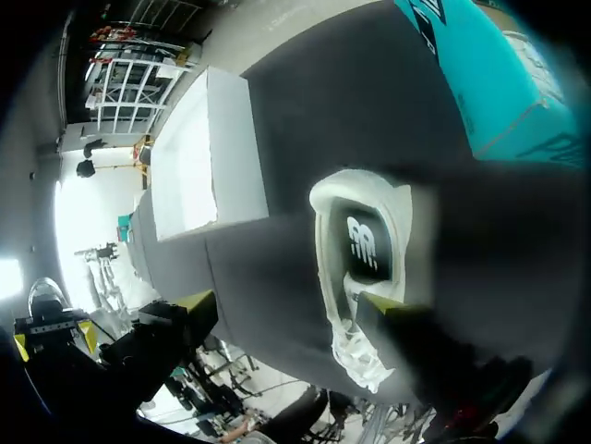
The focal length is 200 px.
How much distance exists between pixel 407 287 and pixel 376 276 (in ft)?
0.272

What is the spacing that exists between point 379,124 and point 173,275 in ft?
3.001

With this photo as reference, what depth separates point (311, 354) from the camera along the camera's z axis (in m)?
0.312

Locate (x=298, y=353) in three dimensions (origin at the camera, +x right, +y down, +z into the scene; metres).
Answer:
(0.019, 0.262, 0.333)

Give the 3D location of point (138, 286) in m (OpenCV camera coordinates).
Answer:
(-3.081, 1.269, 2.980)

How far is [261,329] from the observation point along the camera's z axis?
0.391 metres

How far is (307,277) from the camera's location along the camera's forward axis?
0.290m

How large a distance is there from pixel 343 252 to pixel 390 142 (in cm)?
13.8

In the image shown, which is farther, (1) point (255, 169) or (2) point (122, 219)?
(2) point (122, 219)

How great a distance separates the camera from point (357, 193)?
12.3cm

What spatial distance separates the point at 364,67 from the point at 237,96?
8.84 inches

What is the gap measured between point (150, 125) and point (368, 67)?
5045mm

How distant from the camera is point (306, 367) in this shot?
1.077ft

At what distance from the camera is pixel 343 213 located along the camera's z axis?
0.167 m

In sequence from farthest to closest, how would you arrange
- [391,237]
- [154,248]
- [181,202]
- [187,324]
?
[154,248] > [181,202] > [391,237] > [187,324]

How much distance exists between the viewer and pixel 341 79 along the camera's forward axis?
20.7 cm

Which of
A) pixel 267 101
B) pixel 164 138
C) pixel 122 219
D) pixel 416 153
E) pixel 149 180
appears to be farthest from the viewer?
pixel 149 180

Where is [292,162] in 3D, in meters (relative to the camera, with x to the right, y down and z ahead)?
(0.005, -0.092, 0.279)

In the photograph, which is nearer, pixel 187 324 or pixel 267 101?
pixel 187 324

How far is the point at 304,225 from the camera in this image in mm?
281

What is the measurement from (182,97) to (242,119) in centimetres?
17.1

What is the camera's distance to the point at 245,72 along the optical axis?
317 millimetres
